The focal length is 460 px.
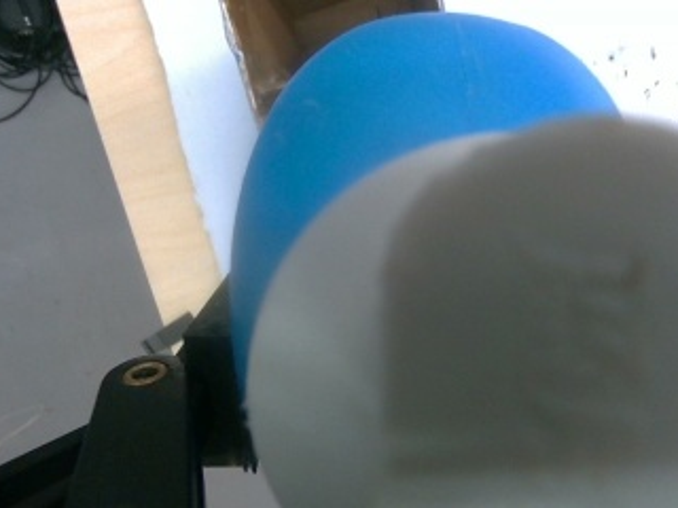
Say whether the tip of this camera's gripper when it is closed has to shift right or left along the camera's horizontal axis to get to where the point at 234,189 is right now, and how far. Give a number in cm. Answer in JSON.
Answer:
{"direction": "left", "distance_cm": 10.8}

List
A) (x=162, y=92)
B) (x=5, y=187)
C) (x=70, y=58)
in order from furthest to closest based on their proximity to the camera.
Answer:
(x=5, y=187), (x=70, y=58), (x=162, y=92)

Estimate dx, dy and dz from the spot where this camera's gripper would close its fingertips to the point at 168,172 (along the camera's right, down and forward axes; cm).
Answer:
(-17.1, -8.1, 31.4)

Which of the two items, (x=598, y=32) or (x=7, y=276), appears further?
(x=7, y=276)

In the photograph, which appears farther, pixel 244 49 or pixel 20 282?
pixel 20 282

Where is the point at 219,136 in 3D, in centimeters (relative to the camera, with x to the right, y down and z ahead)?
(-10.5, -10.3, 40.7)

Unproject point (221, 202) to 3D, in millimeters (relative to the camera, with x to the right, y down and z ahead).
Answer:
(-106, -47, 418)

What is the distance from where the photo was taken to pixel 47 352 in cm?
112.7

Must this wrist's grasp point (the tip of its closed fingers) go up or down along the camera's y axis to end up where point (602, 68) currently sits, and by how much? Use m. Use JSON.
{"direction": "up", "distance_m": 0.156}

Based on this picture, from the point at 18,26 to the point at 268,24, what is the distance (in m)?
0.974

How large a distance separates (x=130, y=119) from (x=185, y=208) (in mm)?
94

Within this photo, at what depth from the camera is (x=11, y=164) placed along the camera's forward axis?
1052 millimetres

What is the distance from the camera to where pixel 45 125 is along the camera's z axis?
3.368 ft

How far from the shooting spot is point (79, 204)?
1049mm

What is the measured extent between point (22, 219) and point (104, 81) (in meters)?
0.835

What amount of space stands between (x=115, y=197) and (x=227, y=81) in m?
0.754

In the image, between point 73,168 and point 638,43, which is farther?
point 73,168

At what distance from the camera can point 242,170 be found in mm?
409

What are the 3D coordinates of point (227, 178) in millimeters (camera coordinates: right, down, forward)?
(-99, -67, 413)

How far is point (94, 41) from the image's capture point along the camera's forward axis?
0.414m

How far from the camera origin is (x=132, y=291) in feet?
3.515

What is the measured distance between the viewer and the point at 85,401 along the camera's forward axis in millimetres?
1142

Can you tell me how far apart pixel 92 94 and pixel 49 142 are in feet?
2.440

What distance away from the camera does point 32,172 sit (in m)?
1.049

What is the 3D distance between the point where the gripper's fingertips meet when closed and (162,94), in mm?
378

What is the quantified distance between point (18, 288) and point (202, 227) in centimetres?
93.1

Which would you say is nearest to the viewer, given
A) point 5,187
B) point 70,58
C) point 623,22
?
point 623,22
